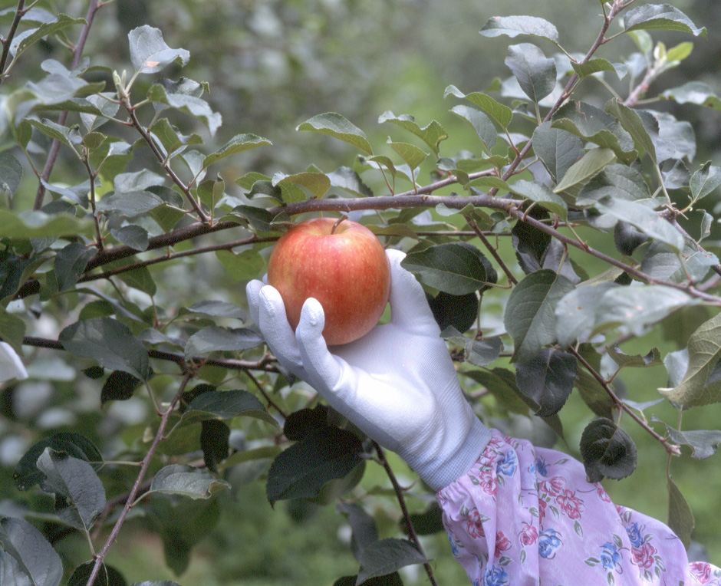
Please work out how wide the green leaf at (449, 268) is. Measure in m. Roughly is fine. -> 0.03
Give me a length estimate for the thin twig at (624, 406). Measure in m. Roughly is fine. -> 0.11
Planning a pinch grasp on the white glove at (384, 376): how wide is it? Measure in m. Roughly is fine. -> 0.09
